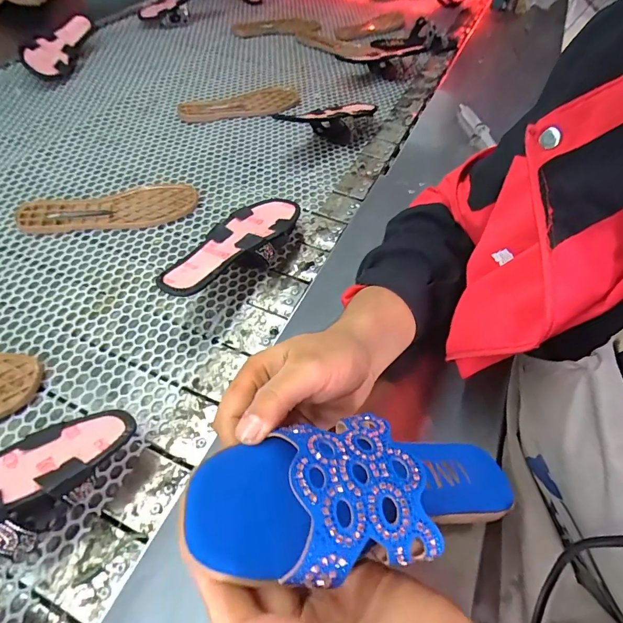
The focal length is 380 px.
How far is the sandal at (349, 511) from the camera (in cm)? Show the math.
Edge pixels: (184, 533), (505, 474)
Physical size ~ 19.6 cm
Size in pixels = sqrt((505 - 184)**2 + (533 - 474)**2) = 326 px
Depth = focal length * physical size / size in pixels = 380 * 19.6 / 326 = 22.8 cm
